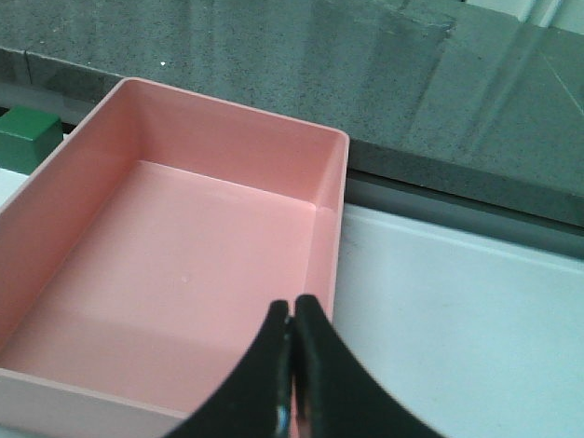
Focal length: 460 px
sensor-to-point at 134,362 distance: 36.3 cm
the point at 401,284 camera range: 48.8 cm
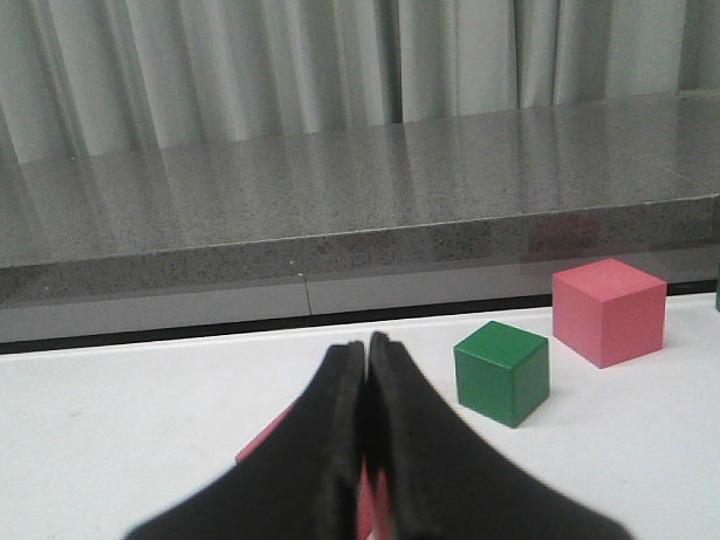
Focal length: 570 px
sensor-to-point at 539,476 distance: 35.6 cm
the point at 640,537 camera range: 31.4 cm
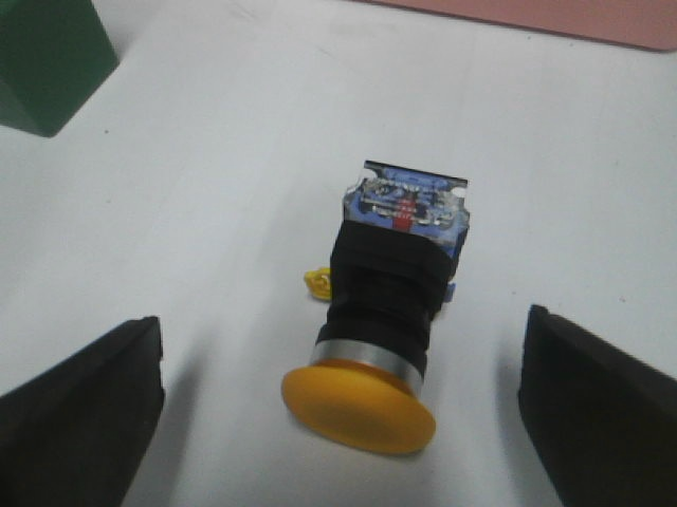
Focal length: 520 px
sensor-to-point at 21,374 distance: 15.5 cm
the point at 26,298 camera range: 16.9 cm
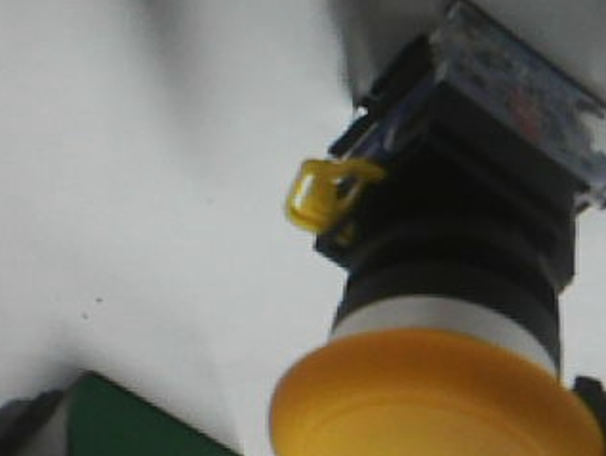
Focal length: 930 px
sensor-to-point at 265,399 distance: 22.1 cm
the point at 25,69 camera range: 17.0 cm
